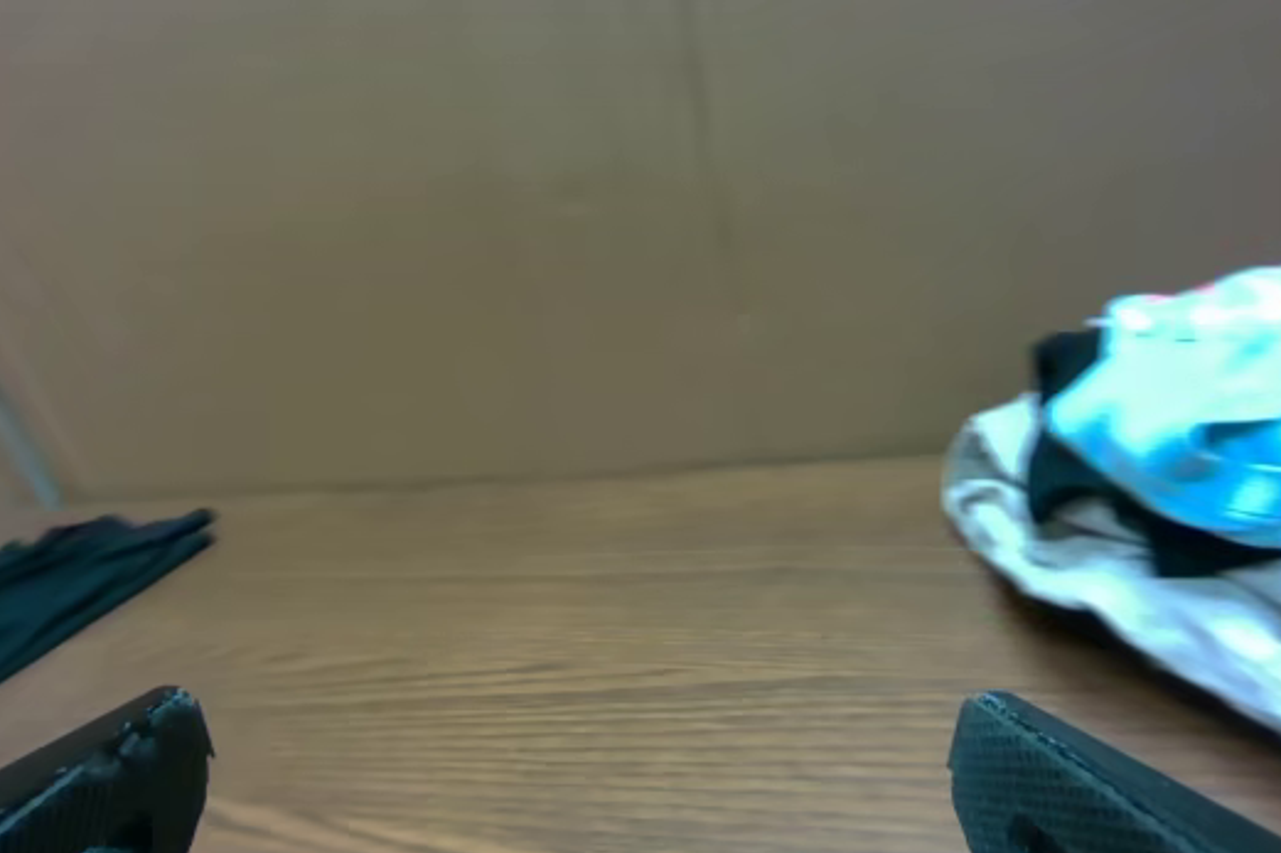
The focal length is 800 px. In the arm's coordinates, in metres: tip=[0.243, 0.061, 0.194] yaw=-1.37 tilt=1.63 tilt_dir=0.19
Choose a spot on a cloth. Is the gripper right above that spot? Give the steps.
Cloth: at (1255, 630)
Spot straight below the gripper: below the picture
Gap right in the picture ≈ 0.220 m
Gap up in the picture ≈ 0.169 m
Picture right, in the arm's axes = (cos(yaw), sin(yaw)) = (cos(-1.37), sin(-1.37)) = (0.199, -0.980)
Picture up, in the arm's axes = (-sin(yaw), cos(yaw)) = (0.980, 0.199)
Move = gap right * picture right + gap up * picture up = 0.220 * (0.199, -0.980) + 0.169 * (0.980, 0.199) = (0.209, -0.182) m
Goal = tip + move = (0.243, 0.061) + (0.209, -0.182) = (0.452, -0.121) m
Distance to move = sqrt(0.209^2 + (-0.182)^2) = 0.277 m
Lined up (within 0.02 m)? 0.277 >= 0.02, so no
